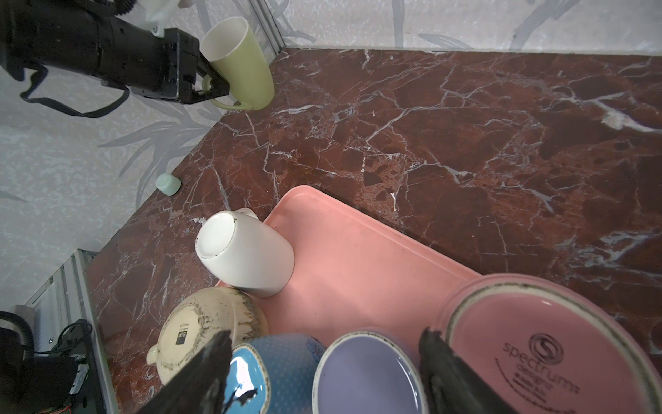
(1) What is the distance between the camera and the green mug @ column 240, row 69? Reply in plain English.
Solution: About 336 mm.
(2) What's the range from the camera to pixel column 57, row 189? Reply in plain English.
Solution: Somewhere near 493 mm.
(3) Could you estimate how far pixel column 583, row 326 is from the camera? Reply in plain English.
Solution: That's 106 mm.
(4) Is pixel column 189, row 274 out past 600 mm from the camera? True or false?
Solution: False
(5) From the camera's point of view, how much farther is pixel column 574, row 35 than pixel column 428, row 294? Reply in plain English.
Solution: It's 85 mm deeper.
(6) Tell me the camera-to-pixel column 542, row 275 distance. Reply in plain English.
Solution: 214 mm or so.
